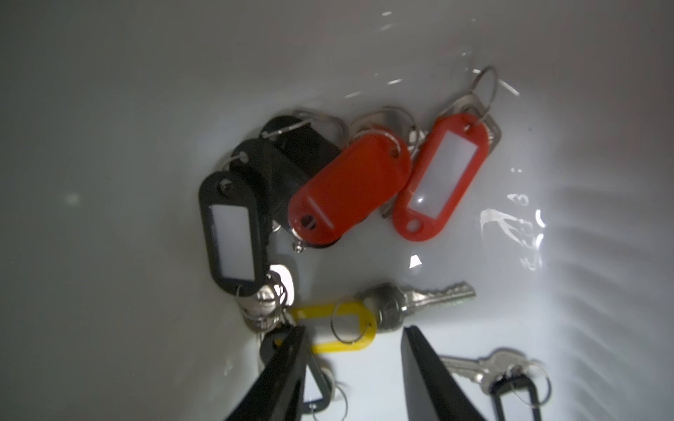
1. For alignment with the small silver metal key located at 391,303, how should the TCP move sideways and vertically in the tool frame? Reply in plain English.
Along its own axes, the gripper should go toward the small silver metal key located at 391,303 by 0.8 inches right and 0.2 inches up.
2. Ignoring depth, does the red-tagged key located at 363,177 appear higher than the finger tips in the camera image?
Yes.
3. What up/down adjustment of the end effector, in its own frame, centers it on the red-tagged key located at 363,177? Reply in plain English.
In the end effector's frame, the vertical correction needed to align with the red-tagged key located at 363,177 is 2.3 inches up.
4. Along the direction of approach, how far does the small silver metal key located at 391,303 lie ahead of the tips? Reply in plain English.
The small silver metal key located at 391,303 lies ahead of the gripper tips, along the gripper axis, by 0.6 inches.
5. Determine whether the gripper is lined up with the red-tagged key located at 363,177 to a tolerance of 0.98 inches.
no
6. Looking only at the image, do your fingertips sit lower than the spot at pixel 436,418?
No.
